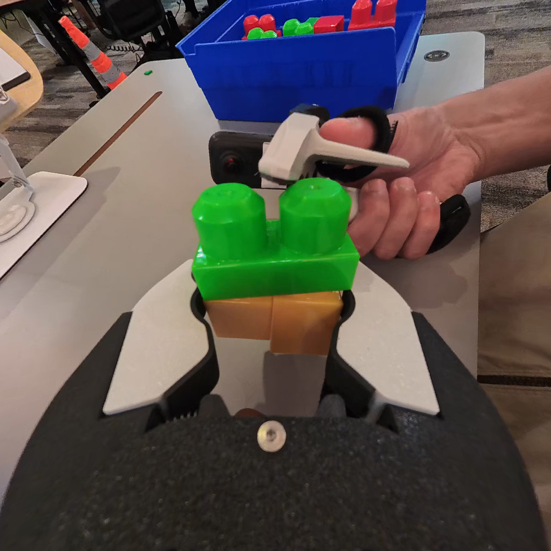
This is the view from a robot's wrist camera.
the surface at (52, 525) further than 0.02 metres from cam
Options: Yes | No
Yes
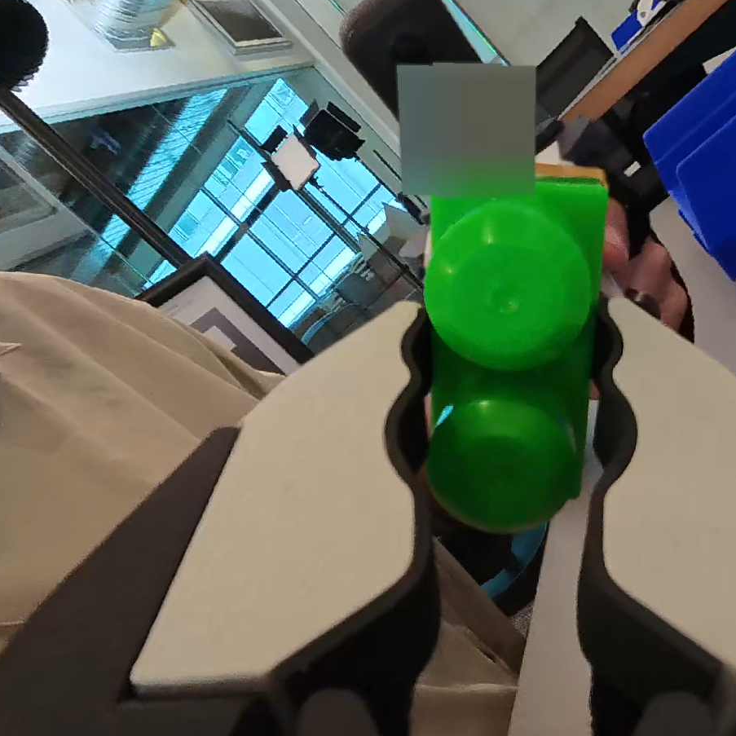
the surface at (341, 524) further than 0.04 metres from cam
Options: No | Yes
Yes
